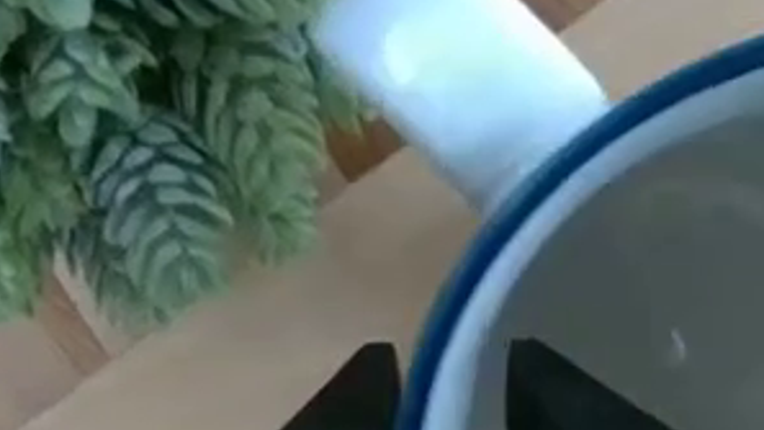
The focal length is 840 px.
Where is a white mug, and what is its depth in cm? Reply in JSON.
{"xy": [736, 271], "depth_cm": 14.5}
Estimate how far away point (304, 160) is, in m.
0.13
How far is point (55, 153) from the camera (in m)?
0.13
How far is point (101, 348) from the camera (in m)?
0.24
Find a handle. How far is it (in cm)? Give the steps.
Location: (441, 45)
Edge pixels: (393, 126), (519, 0)
Size in pixels = √((519 − 393)² + (126 − 0)²) = 178 px
True size ≈ 1.7 cm
Distance = focal length × true size / size in pixels = 840 × 1.7 / 178 = 8.0 cm
